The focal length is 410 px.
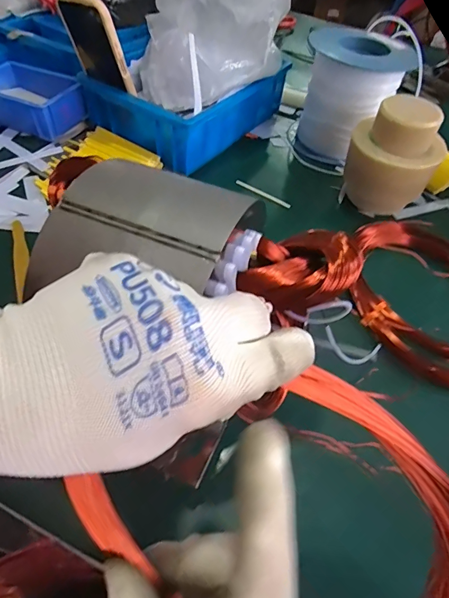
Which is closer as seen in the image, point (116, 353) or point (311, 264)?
point (116, 353)

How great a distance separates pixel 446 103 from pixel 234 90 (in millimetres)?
459

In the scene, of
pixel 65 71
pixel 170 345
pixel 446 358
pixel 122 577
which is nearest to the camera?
pixel 170 345

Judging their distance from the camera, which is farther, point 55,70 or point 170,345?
point 55,70

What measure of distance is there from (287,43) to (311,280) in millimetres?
897

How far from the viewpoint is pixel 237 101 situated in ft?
1.846

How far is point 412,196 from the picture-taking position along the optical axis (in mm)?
523

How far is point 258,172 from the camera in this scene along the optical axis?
0.605 metres

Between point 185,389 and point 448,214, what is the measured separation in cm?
56.5

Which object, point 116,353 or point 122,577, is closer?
point 116,353

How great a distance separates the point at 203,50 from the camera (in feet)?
1.726

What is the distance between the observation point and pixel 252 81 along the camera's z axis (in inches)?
21.86

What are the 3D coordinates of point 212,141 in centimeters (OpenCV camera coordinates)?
(-1.7, -22.2, 57.1)

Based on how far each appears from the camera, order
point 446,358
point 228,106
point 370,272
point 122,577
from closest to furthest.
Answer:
point 122,577, point 446,358, point 370,272, point 228,106

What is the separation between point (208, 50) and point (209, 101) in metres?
0.060

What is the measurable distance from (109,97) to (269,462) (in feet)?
1.769

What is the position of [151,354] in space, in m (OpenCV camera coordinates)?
(-0.023, 0.018, 0.129)

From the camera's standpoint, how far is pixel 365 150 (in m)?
0.491

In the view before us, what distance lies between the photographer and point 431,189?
0.565 meters

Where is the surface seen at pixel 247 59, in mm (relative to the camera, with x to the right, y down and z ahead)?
(30, -318, 538)

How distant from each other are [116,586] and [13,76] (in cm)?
71.3

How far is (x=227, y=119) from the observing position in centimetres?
57.0

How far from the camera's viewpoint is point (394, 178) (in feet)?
1.658
